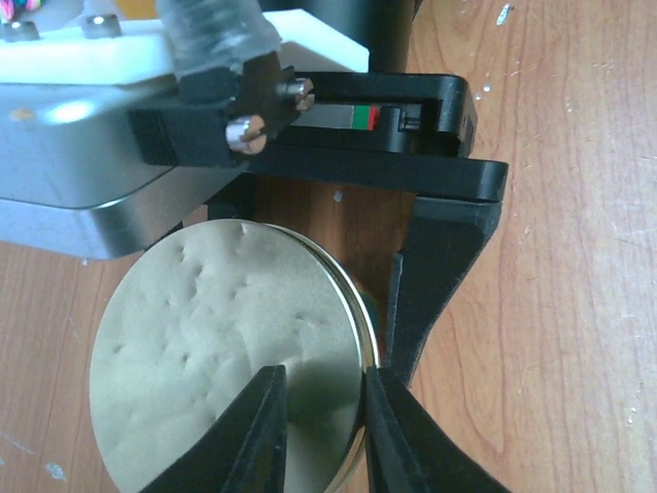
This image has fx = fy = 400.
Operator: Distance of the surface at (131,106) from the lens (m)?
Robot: 0.056 metres.
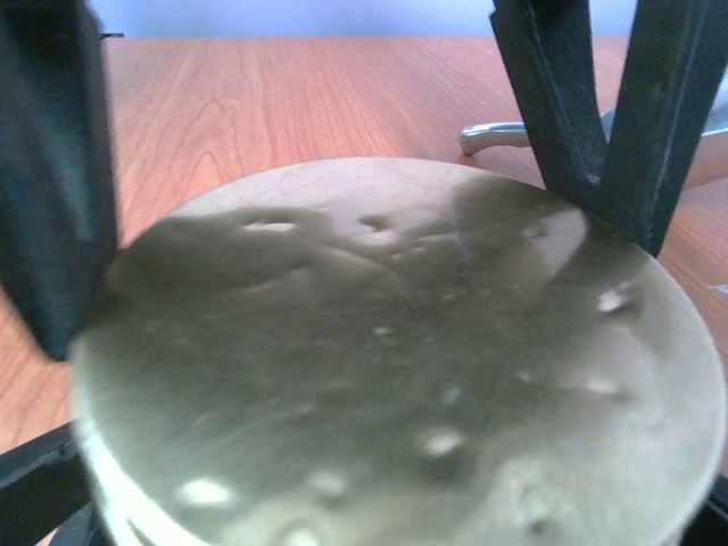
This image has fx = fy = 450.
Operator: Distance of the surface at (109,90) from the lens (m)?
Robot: 0.318 metres.
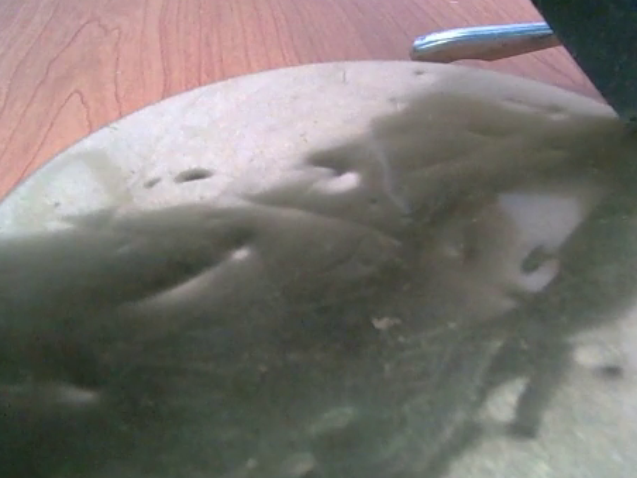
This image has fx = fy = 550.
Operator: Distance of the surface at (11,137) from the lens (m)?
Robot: 0.212 metres.
